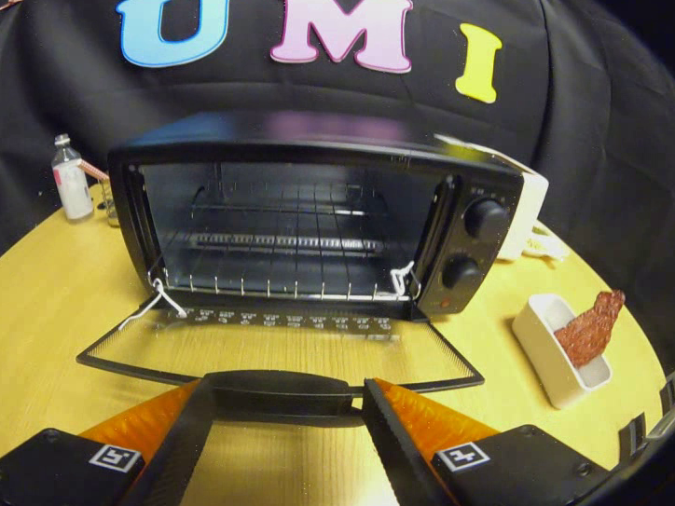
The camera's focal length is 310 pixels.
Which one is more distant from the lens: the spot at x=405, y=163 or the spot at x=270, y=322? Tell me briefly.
It's the spot at x=270, y=322.

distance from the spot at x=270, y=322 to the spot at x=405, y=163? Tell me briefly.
Somewhere around 20.6 cm.

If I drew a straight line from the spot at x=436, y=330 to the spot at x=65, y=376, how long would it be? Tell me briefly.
About 38.7 cm.

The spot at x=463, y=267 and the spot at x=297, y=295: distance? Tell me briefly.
Somewhere around 15.9 cm.

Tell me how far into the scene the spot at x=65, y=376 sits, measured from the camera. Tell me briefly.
About 18.4 cm.

